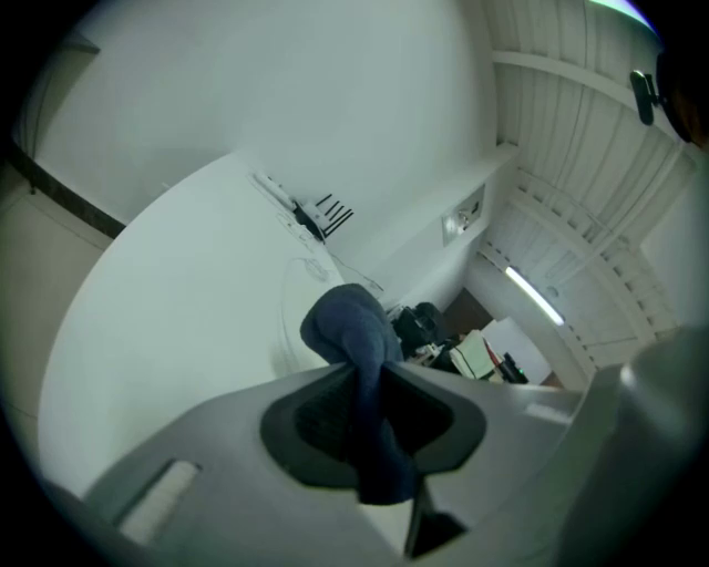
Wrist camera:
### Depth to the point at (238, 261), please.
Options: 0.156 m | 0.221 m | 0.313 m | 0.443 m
0.221 m

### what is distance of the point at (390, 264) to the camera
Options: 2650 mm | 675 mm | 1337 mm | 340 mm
1337 mm

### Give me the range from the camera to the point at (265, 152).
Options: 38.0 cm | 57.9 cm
57.9 cm

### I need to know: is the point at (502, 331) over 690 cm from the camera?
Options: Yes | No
No

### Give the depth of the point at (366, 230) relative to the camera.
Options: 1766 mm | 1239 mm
1239 mm

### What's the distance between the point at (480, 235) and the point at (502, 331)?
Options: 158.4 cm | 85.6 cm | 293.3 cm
293.3 cm

